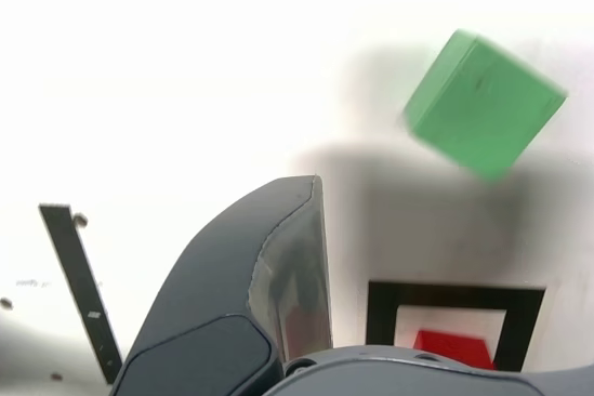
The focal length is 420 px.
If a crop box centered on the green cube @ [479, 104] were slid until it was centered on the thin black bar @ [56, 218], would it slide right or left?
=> left
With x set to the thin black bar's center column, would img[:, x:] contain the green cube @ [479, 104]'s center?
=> yes
